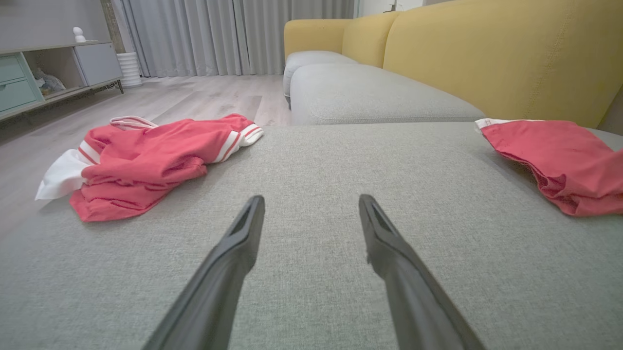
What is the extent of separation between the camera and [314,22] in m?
2.620

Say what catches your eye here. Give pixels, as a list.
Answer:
- low cabinet [44, 78]

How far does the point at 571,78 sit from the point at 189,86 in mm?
3149

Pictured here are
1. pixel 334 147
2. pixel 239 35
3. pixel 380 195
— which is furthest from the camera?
pixel 239 35

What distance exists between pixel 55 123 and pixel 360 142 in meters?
2.401

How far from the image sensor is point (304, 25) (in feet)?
8.605

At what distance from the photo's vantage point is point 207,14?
3.048 meters

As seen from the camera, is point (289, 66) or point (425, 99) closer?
point (425, 99)

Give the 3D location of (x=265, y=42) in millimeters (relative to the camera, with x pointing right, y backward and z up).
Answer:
(-657, -3300, 2013)

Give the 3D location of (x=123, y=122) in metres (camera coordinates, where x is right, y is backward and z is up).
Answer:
(-0.261, -0.320, 0.087)

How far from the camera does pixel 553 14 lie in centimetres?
54.6

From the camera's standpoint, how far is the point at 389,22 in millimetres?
1488

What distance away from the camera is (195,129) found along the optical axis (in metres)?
0.309

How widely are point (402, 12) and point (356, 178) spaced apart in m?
1.582

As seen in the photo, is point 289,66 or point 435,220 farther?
point 289,66

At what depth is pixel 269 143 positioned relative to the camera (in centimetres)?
37.0

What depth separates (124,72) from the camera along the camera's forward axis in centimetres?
258.2

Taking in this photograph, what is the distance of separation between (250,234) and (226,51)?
3.927 meters
